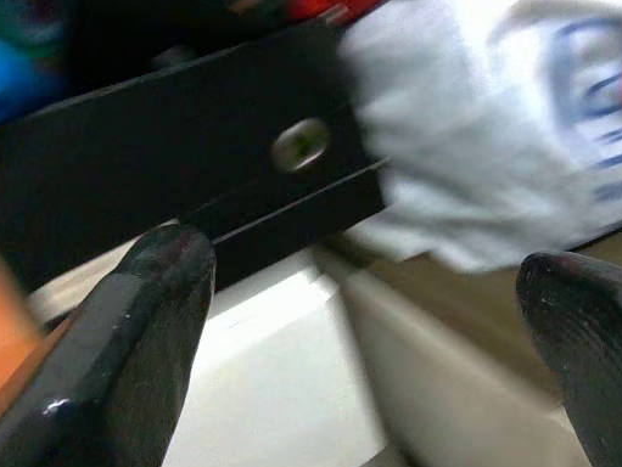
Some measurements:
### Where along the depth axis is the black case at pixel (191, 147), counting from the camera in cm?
24.4 cm

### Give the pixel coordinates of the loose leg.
no loose leg in this image

